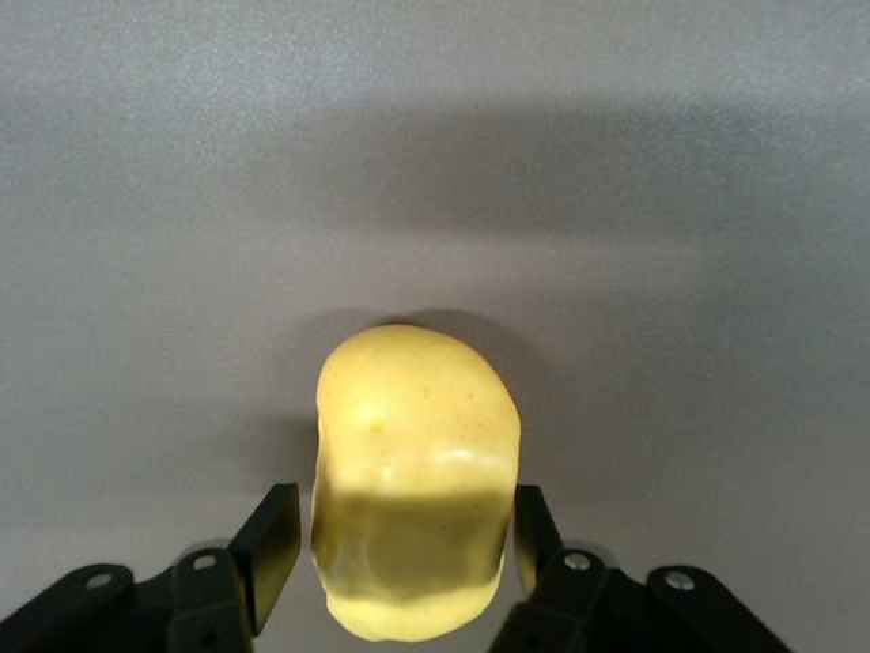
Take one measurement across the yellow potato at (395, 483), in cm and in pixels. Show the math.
True size ≈ 5.1 cm
Opposite edges: (316, 480), (514, 488)
Apparent size = √((514 − 316)² + (488 − 480)²) = 198 px
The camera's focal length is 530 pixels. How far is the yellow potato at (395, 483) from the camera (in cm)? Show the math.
Depth = focal length × true size / apparent size = 530 × 5.1 / 198 = 13.7 cm
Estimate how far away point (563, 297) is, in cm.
14.7
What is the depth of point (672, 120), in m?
0.131
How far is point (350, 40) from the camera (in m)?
0.126
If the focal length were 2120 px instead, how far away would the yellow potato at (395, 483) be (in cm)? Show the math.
Depth = focal length × true size / apparent size = 2120 × 5.1 / 198 = 54.6 cm
